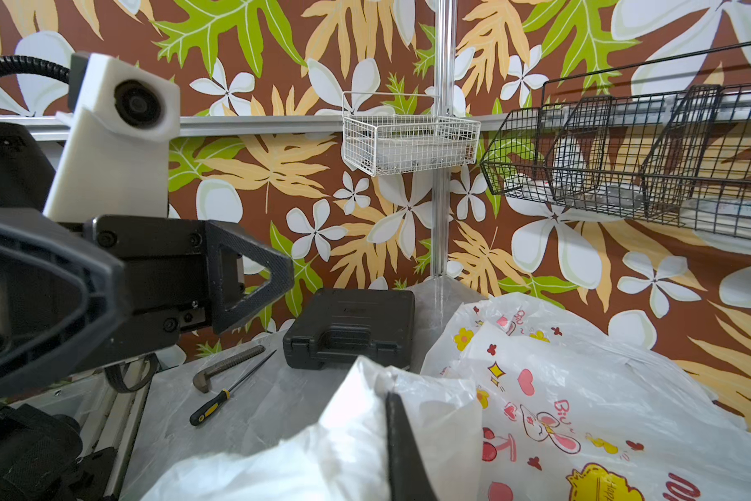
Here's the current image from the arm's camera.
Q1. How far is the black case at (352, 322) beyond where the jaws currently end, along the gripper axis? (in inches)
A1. 14.0 in

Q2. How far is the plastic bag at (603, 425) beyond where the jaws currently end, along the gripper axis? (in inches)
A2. 5.2 in

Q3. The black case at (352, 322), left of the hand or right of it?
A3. Left

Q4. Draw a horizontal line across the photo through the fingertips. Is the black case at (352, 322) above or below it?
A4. Above

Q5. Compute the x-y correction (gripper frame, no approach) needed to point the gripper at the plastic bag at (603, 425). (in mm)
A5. Right: 237 mm, down: 206 mm

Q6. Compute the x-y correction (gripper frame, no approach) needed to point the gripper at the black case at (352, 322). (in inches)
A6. Left: 2.4 in, down: 10.4 in

